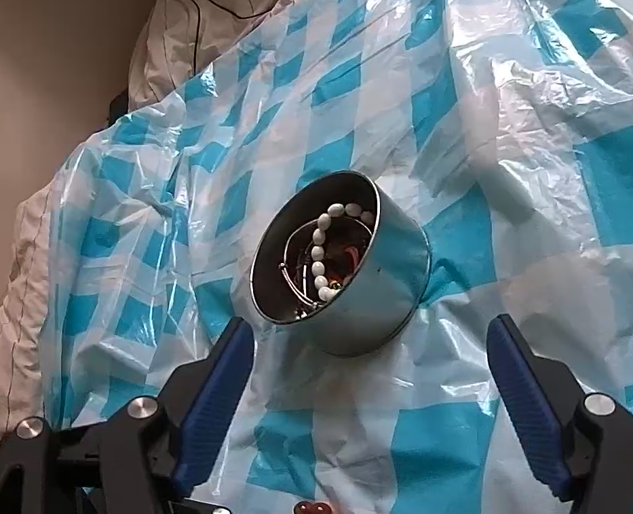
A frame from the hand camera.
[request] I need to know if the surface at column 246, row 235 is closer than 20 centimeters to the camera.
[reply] no
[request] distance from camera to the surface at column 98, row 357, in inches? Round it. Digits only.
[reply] 17
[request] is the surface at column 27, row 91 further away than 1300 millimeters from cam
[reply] no
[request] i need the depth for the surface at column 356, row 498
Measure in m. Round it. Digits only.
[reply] 0.18
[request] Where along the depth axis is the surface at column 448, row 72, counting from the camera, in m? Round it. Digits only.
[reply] 0.24
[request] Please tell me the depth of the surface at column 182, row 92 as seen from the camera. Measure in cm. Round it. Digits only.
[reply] 67
